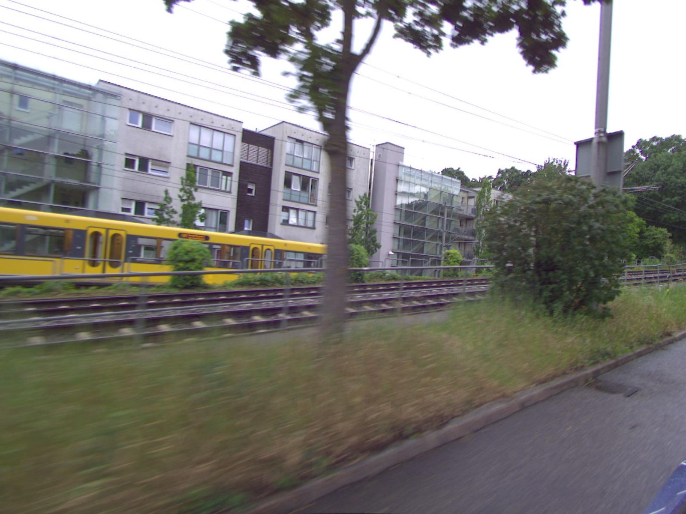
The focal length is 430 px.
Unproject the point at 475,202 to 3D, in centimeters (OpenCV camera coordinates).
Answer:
(1665, -657, 5307)

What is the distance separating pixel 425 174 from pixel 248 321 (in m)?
40.7

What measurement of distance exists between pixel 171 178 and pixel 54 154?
268 inches

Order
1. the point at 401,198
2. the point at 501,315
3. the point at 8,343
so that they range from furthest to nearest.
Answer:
the point at 401,198 > the point at 8,343 > the point at 501,315

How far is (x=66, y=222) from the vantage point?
17.1m

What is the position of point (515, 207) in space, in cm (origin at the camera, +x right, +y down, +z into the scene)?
(268, -74, 653)

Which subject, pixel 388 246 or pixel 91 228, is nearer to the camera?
pixel 91 228

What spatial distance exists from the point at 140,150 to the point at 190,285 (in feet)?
56.8

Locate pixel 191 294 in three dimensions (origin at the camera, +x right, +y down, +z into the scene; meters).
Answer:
(-4.33, 1.04, 12.31)

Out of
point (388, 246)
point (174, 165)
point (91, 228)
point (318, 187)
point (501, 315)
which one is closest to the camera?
point (501, 315)

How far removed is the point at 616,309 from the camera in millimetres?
7471

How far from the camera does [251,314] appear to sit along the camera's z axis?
9564 millimetres

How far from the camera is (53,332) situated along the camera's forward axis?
732cm

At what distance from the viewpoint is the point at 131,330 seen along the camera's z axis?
7.67m

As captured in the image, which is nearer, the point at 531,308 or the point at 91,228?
the point at 531,308

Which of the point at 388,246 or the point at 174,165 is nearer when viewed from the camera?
the point at 174,165

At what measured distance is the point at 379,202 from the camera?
1591 inches

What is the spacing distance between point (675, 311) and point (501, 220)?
3.94 meters

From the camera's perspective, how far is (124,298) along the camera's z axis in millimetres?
11205

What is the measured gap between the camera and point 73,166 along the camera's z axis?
90.0 ft

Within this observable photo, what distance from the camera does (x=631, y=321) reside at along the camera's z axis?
693 cm

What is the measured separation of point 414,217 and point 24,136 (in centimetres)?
3175

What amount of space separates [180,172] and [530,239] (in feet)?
85.1
